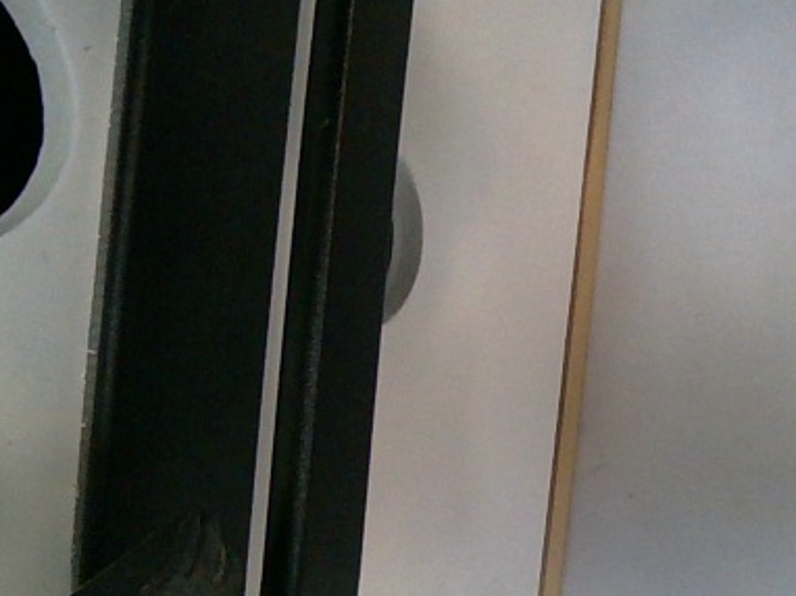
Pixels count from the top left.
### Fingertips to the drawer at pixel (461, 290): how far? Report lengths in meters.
0.107

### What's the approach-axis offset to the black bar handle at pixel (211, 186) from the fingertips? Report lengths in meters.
0.035

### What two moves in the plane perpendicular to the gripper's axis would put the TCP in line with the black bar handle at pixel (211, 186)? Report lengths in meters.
left by 0.045 / up by 0.036

